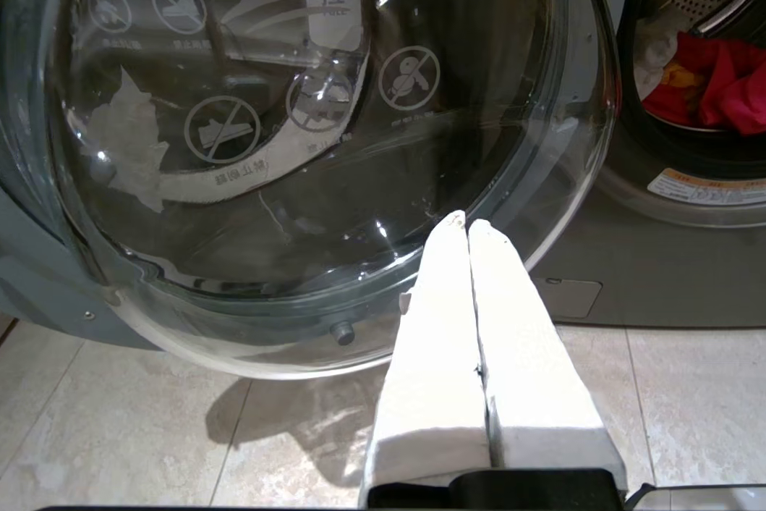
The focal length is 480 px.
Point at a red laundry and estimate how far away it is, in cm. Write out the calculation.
Position in the image: (762, 84)
Edges: (726, 127), (739, 40)
Size in the image = √((739 − 726)² + (127 − 40)²) = 88 px
Real size ≈ 12.2 cm
Depth = focal length × real size / size in the image = 480 × 12.2 / 88 = 66.5 cm
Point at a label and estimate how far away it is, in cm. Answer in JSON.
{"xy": [688, 189], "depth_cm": 63.5}
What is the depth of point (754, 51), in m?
0.631
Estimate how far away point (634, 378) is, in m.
0.815
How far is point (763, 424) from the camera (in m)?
0.762
